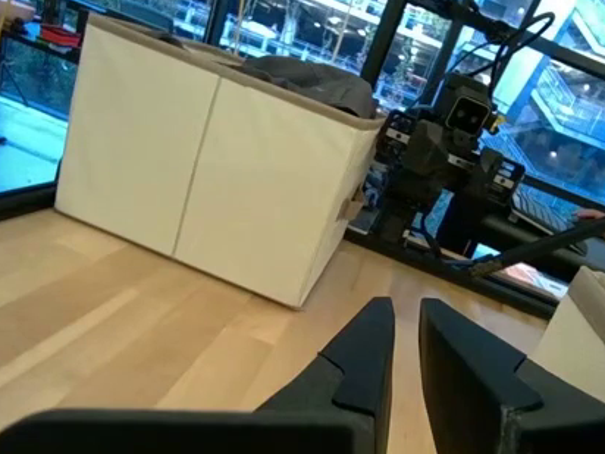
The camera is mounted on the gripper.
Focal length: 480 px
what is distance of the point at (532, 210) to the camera Approximately 1087 mm.
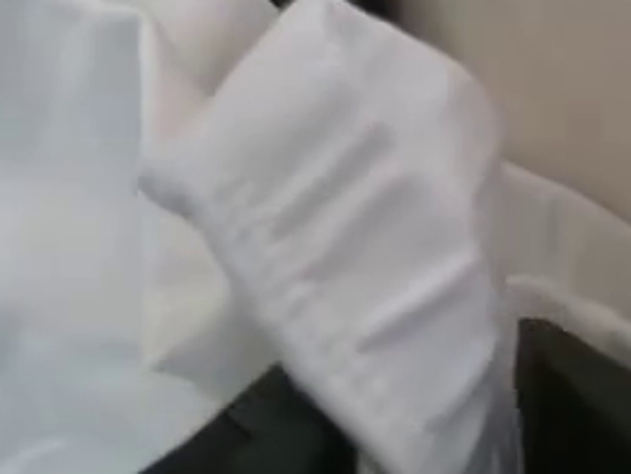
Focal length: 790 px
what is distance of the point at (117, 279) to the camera Approximately 132 mm.
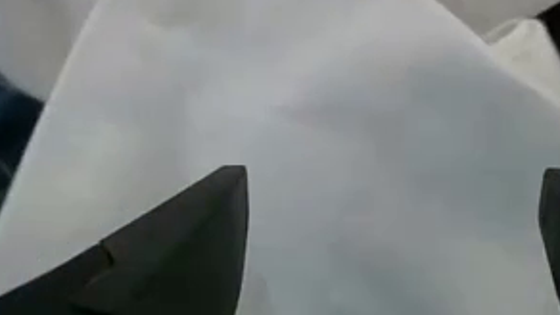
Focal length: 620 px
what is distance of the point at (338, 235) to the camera Approximately 141 mm.
